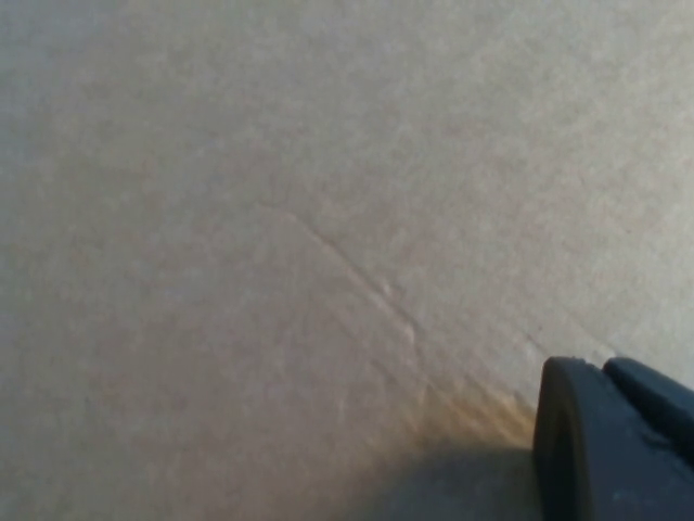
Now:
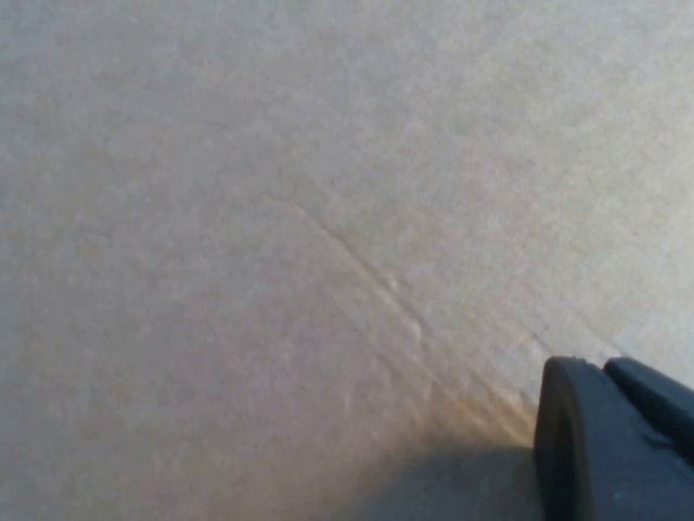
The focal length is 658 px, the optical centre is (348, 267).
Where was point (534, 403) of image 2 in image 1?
[529, 404]
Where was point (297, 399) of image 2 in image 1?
[291, 406]
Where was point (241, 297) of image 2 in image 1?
[234, 305]
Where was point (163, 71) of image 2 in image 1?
[153, 80]
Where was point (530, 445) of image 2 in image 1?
[528, 447]
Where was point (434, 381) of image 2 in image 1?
[428, 385]
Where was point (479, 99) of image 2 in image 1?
[470, 100]
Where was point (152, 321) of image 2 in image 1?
[145, 331]
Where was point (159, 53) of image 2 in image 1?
[149, 63]
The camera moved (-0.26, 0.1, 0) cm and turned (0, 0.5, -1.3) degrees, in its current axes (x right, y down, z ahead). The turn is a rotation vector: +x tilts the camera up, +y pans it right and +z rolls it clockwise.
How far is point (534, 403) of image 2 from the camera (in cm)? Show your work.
In image 1: (529, 404)
Lens distortion: small
Corrected for the turn = (529, 404) rotated by (0, -0.5, 1.3) degrees = (520, 408)
Parallax in x = 520 - 534 = -14 px
Pixels from centre = 520 - 348 = 172 px
Depth = (focal length · move right - pixels from centre · move ahead) / parallax = (658 · (-0.26) - 172 · 0) / (-14) = (-171.08 - 0) / (-14) = -171.08 / (-14) = 12.2 cm
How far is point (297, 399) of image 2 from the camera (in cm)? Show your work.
In image 1: (291, 406)
Lens distortion: small
Corrected for the turn = (291, 406) rotated by (0, -0.5, 1.3) degrees = (282, 405)
Parallax in x = 282 - 297 = -15 px
Pixels from centre = 282 - 348 = -66 px
Depth = (focal length · move right - pixels from centre · move ahead) / parallax = (658 · (-0.26) - (-66) · 0) / (-15) = (-171.08 - 0) / (-15) = -171.08 / (-15) = 11.4 cm
